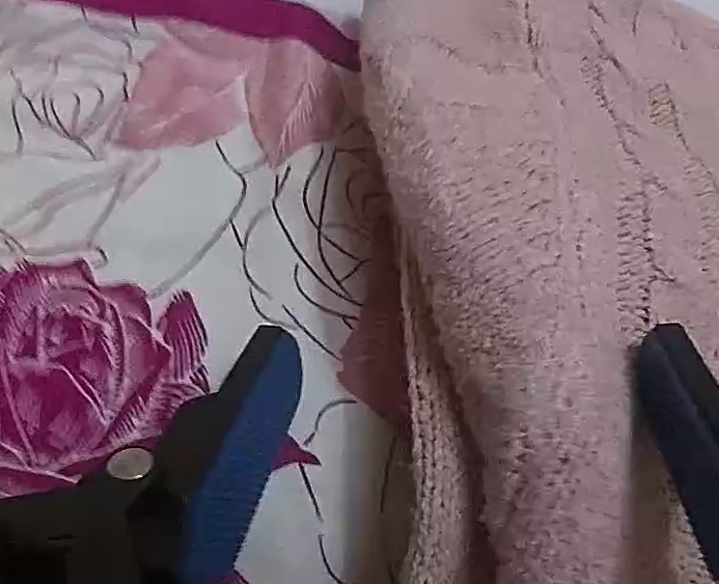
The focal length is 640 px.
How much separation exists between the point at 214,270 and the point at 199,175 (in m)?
0.025

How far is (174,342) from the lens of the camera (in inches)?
5.29

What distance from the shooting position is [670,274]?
0.122 m

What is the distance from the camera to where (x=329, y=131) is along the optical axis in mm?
164

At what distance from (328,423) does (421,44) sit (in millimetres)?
89

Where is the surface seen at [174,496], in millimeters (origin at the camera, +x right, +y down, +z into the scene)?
(-25, 28, 80)

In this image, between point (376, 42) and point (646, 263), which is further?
point (376, 42)

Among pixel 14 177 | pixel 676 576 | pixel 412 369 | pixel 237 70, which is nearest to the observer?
pixel 676 576

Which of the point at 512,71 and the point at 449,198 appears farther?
the point at 512,71

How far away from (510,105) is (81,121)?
108 mm

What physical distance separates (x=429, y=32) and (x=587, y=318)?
3.17 inches

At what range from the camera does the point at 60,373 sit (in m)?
0.126

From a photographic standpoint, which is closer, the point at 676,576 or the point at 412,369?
the point at 676,576

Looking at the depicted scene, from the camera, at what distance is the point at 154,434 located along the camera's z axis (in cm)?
12.5

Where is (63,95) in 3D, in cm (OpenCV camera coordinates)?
(-8.0, -4.7, 15.1)

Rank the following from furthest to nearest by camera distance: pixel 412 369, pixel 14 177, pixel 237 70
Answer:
pixel 237 70, pixel 14 177, pixel 412 369

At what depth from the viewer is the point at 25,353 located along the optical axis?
12.6 cm

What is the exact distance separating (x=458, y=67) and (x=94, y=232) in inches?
3.69

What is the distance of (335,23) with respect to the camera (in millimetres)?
180

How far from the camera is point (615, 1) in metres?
0.175

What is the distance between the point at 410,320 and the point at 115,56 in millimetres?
108

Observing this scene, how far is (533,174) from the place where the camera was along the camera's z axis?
126 millimetres

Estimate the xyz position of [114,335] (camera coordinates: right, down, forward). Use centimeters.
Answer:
(-5.3, 1.1, 13.2)
